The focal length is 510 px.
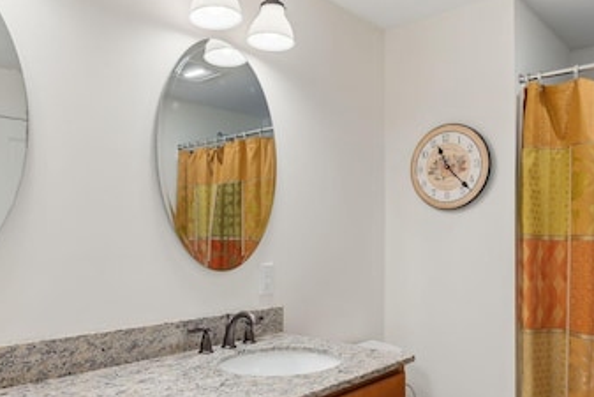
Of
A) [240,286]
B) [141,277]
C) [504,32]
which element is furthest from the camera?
[504,32]

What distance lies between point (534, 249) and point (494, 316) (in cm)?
35

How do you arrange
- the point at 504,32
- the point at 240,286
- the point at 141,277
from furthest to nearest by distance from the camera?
the point at 504,32 > the point at 240,286 > the point at 141,277

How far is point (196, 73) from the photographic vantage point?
1839 mm

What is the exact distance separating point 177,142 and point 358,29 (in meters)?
1.31

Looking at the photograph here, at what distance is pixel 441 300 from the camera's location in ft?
8.16

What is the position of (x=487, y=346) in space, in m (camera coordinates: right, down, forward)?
(0.87, 0.69, 2.33)

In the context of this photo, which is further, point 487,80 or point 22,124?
point 487,80

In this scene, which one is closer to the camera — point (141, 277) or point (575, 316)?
point (141, 277)

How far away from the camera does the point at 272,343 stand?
6.02 ft

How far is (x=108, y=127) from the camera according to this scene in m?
1.55

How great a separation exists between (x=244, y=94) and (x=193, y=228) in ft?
1.91

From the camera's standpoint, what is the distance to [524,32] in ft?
8.16

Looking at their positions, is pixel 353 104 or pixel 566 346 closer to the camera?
pixel 566 346

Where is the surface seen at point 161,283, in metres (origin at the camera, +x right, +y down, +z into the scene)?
(-0.45, 0.28, 1.65)

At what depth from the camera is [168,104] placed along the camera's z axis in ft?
5.68

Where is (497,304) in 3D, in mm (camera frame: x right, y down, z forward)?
(904, 487, 2313)

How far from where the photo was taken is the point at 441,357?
2.46 metres

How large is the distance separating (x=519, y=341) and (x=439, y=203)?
721mm

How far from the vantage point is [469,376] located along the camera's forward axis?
2.36 m

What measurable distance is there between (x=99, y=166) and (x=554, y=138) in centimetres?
188

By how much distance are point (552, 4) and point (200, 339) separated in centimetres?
224

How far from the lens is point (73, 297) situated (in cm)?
142
